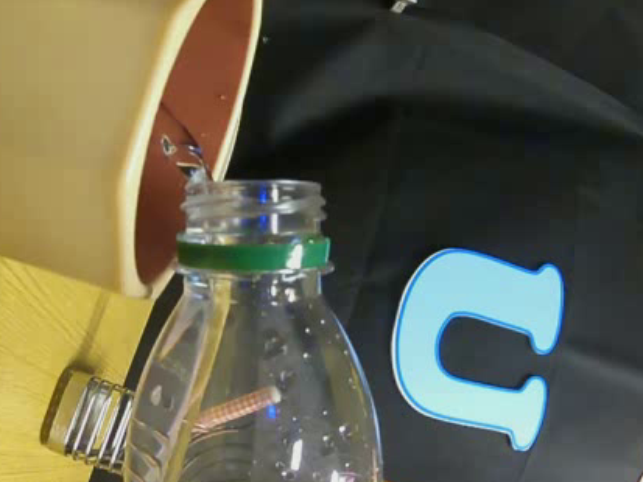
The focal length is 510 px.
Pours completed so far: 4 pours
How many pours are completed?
4 pours
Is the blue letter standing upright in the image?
No, the blue letter is turned on its side.
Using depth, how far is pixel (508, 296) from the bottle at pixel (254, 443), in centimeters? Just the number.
77.5
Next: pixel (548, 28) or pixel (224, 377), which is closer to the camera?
pixel (224, 377)
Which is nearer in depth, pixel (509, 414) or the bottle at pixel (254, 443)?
bottle at pixel (254, 443)
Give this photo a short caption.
Pouring water into a bottle
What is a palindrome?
A palindrome is a word or phrase that reads the same forwards and backwards.
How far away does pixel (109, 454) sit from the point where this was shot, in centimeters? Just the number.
32.9
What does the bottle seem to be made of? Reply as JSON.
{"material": "clear plastic"}
